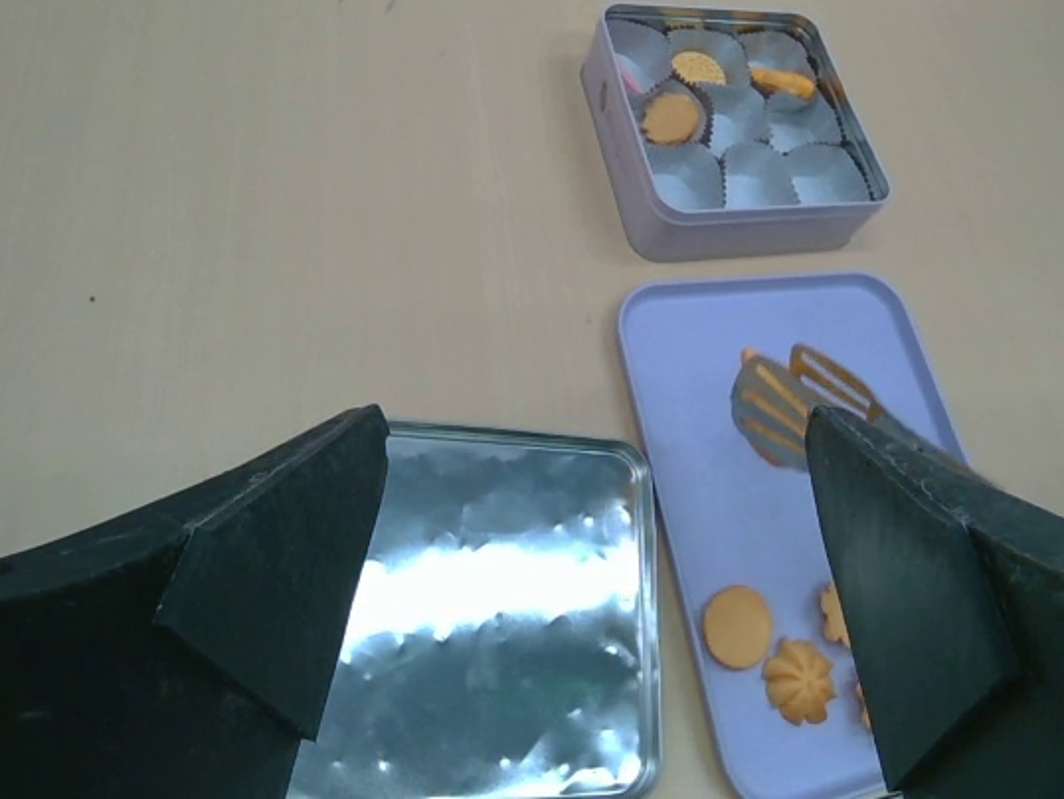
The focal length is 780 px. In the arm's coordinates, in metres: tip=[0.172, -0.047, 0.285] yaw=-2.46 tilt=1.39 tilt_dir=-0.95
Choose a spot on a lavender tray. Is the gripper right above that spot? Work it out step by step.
Lavender tray: at (742, 523)
Spot straight below the gripper: (462, 620)
Error right in the picture ≈ 0.157 m
Error up in the picture ≈ 0.059 m
Picture right, in the arm's axes = (cos(yaw), sin(yaw)) = (cos(-2.46), sin(-2.46)) = (-0.777, -0.630)
Picture up, in the arm's axes = (-sin(yaw), cos(yaw)) = (0.630, -0.777)
Move = error right * picture right + error up * picture up = 0.157 * (-0.777, -0.630) + 0.059 * (0.630, -0.777) = (-0.085, -0.145) m
Target = tip + move = (0.172, -0.047) + (-0.085, -0.145) = (0.087, -0.192) m
Length of the move = sqrt((-0.085)^2 + (-0.145)^2) = 0.168 m
Lined up (within 0.02 m)? 0.168 >= 0.02, so no
